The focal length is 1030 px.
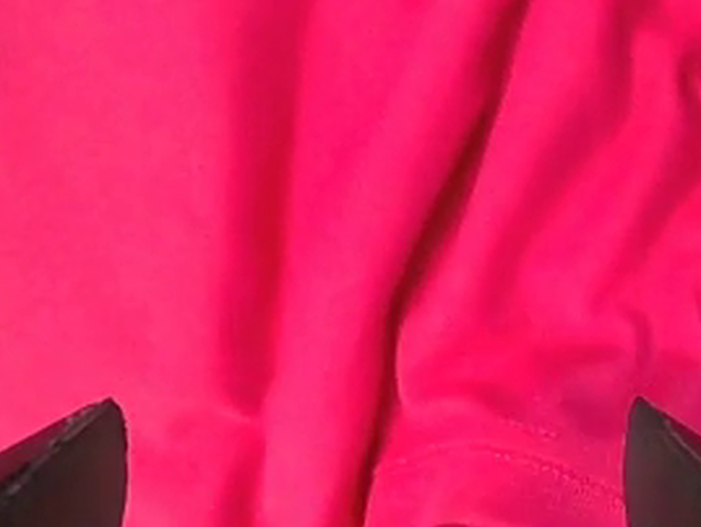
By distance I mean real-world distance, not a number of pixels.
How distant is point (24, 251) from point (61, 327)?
0.082 feet

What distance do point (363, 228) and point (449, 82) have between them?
0.044m

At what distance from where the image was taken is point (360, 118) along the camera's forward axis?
0.254m

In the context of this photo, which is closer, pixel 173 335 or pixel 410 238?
pixel 410 238

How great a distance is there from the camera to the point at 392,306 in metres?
0.264

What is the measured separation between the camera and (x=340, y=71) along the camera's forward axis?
0.832 ft

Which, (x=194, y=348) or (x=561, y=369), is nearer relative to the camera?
(x=561, y=369)

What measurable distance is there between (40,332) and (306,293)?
0.096m

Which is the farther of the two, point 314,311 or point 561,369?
point 314,311

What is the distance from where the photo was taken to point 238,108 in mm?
269

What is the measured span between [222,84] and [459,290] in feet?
0.269

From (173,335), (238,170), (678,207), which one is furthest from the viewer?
(173,335)

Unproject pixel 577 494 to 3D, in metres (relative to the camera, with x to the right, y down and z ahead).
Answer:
(0.054, 0.055, 0.240)

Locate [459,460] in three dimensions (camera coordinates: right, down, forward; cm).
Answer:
(2.7, 4.9, 25.3)

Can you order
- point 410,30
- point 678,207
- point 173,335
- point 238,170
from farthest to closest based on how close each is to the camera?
point 173,335 → point 238,170 → point 410,30 → point 678,207

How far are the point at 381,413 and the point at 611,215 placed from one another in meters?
0.084

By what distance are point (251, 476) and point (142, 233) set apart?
0.248ft

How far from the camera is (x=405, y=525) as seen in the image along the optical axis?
254mm

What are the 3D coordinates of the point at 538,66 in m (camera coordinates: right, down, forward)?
(0.042, -0.044, 0.227)

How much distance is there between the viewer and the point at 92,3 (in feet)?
0.922

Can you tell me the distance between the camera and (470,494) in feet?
0.810

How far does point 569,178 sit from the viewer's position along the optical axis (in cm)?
23.2

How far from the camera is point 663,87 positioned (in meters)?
0.218
